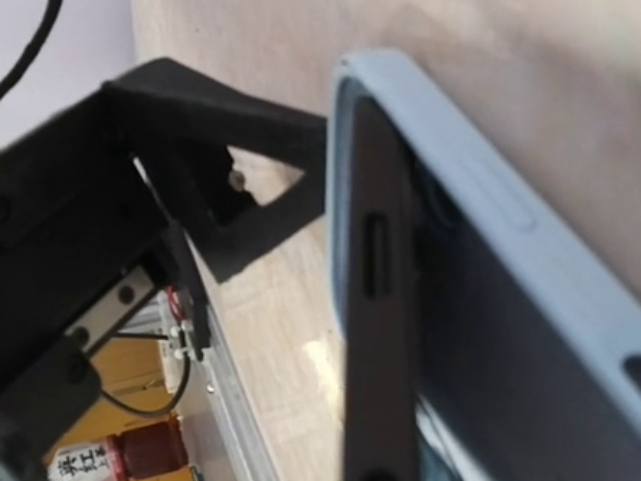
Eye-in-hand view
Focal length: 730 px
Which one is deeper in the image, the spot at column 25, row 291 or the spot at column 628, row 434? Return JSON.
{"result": "spot at column 25, row 291"}
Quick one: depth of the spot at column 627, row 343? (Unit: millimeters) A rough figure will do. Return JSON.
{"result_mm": 78}
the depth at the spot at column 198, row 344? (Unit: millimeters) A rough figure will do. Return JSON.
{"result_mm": 517}
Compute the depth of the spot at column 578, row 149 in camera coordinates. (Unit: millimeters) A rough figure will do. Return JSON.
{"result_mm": 96}
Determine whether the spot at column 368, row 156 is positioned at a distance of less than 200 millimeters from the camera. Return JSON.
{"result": true}
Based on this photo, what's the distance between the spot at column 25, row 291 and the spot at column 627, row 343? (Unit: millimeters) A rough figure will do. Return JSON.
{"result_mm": 156}
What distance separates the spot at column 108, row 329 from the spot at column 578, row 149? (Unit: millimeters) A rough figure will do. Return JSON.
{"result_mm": 160}
